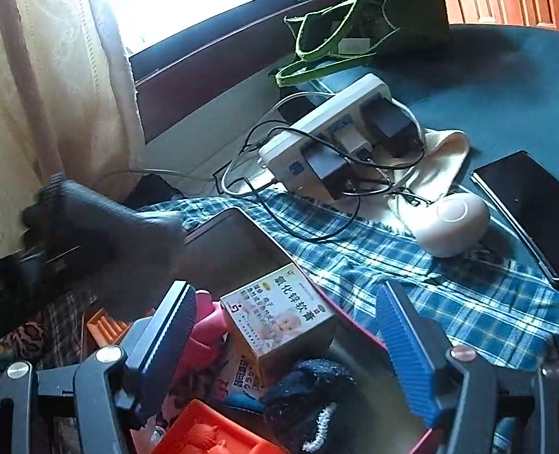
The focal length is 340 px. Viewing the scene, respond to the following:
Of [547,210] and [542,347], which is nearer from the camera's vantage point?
[542,347]

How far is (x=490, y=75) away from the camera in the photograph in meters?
0.437

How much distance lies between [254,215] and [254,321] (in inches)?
10.28

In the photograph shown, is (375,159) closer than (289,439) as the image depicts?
No

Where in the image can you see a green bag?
[363, 29]

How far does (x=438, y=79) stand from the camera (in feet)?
1.595

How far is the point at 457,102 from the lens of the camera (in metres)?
0.419

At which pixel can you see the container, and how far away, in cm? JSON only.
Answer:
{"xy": [232, 226], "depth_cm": 29.2}

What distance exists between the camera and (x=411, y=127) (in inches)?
13.77

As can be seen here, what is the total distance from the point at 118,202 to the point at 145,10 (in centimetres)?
50.4

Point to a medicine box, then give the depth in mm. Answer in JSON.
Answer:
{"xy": [278, 319], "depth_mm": 173}

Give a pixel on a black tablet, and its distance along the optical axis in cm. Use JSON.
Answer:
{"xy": [544, 220], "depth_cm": 21.5}

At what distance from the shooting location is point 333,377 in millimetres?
148

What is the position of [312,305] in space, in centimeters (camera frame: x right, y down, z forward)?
(1.8, 4.3, 17.8)

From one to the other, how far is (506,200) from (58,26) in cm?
70.0

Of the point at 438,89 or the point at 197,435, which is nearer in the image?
the point at 197,435

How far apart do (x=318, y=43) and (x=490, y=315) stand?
57.7 cm

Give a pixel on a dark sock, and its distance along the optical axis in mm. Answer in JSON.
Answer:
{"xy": [311, 406], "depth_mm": 142}

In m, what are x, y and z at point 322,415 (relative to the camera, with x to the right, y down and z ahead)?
(0.019, 0.087, 0.137)

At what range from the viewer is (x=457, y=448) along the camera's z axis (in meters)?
0.045

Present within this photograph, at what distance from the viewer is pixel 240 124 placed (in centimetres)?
75.3

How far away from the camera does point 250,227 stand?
27.9cm
